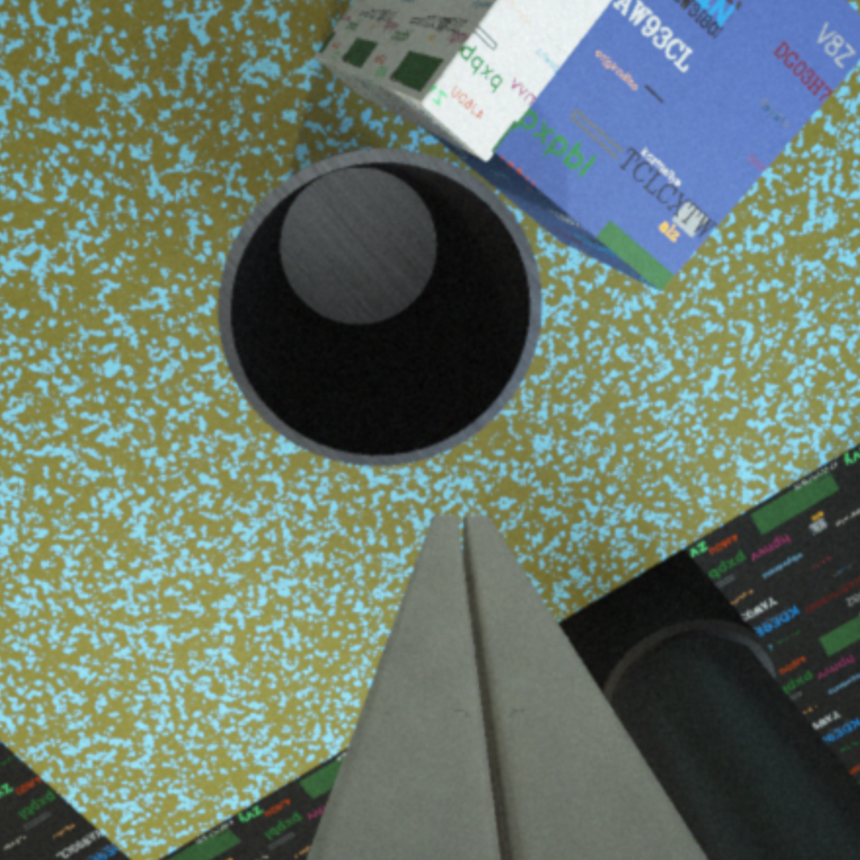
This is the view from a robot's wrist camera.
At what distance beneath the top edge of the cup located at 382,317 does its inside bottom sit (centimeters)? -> 12 centimeters
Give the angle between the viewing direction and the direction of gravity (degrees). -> 24 degrees
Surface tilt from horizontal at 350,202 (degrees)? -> 0 degrees
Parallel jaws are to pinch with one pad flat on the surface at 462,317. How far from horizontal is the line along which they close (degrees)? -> 4 degrees
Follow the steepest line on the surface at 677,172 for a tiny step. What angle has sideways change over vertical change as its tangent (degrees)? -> 90 degrees
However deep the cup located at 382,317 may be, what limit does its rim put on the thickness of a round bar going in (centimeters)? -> 8 centimeters
